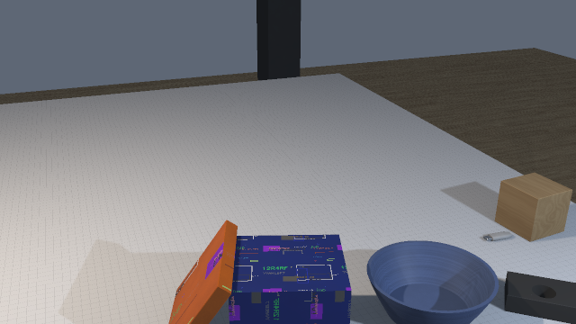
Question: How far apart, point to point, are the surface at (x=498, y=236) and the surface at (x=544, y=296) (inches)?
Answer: 4.7

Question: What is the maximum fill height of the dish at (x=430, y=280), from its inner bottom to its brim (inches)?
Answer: 1.5

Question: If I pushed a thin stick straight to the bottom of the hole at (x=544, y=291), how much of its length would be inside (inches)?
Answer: 0.5

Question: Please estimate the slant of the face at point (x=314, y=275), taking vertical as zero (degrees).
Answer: 90

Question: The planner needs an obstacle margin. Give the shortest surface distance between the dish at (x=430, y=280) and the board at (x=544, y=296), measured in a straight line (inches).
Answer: 0.9

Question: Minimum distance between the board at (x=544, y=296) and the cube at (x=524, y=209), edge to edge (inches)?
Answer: 4.0

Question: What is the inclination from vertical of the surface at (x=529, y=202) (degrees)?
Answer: 0

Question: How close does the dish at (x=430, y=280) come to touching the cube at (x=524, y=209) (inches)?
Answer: 5.3

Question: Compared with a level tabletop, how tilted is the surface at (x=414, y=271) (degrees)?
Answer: 62

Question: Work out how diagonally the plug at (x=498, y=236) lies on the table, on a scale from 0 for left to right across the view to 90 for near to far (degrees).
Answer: 17

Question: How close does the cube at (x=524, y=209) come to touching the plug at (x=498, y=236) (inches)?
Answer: 0.4

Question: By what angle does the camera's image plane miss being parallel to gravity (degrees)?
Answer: 23

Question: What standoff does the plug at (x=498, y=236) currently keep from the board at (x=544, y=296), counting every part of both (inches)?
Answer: 3.5

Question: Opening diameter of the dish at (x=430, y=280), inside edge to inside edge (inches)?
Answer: 4.5

